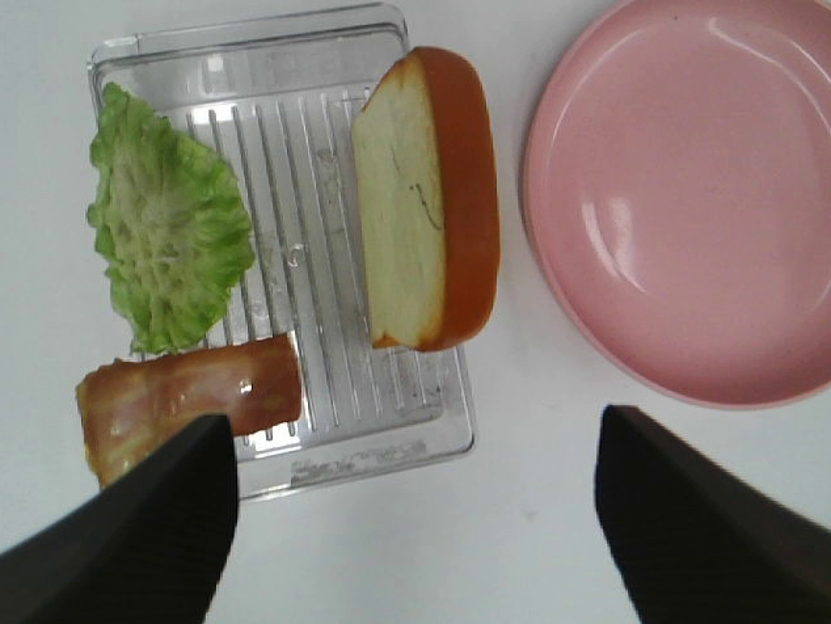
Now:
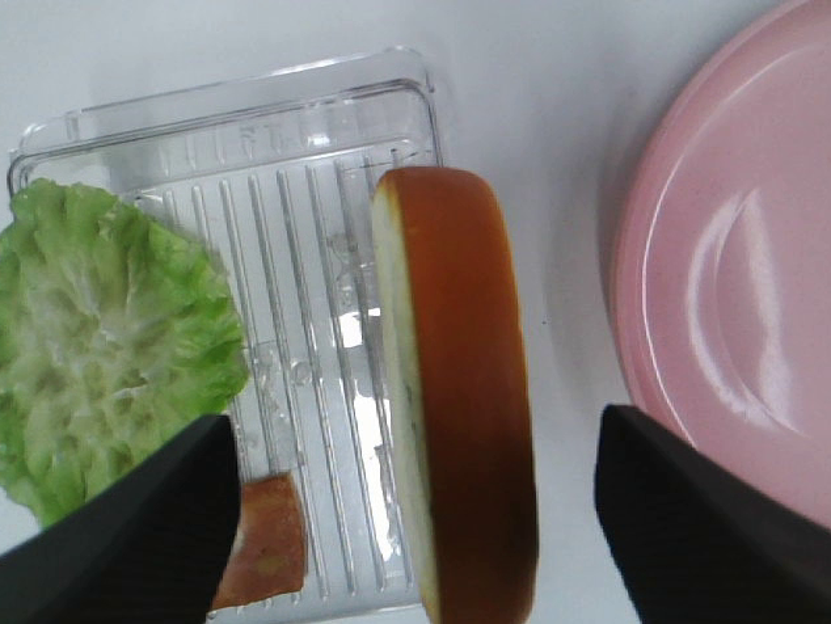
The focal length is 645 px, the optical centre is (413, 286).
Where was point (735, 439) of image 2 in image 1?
[608, 299]
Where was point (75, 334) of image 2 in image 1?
[135, 204]
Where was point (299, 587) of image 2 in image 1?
[297, 418]
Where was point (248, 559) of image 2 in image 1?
[256, 398]
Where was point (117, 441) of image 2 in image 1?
[162, 292]
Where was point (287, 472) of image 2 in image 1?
[285, 332]
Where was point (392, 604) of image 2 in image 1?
[366, 433]
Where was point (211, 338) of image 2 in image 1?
[226, 227]
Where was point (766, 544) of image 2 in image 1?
on the gripper
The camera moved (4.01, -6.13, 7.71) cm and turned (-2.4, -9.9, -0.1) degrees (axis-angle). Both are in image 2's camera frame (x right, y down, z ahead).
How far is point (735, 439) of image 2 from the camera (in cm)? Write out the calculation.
Match in image 1: (608, 299)
Lens distortion: small
With the camera's turn undone = (608, 299) rotated by (2.4, 9.9, 0.1) degrees = (738, 272)
Disparity in y = 272 - 439 = -167 px
Pixels from centre = 272 - 286 = -14 px
Depth = (focal length * move down - pixels from centre * move ahead) / disparity = (645 * (-6.13) - (-14) * 7.71) / (-167) = (-3953.85 - (-107.94)) / (-167) = -3845.91 / (-167) = 23.0 cm
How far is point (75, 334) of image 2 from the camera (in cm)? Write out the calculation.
Match in image 1: (135, 204)
Lens distortion: small
With the camera's turn undone = (135, 204) rotated by (2.4, 9.9, 0.1) degrees = (258, 181)
Disparity in x = 258 - 75 = 183 px
Pixels from centre = 258 - 413 = -155 px
Depth = (focal length * move right - pixels from centre * move ahead) / disparity = (645 * 4.01 - (-155) * 7.71) / 183 = (2586.45 - (-1195.05)) / 183 = 3781.5 / 183 = 20.7 cm
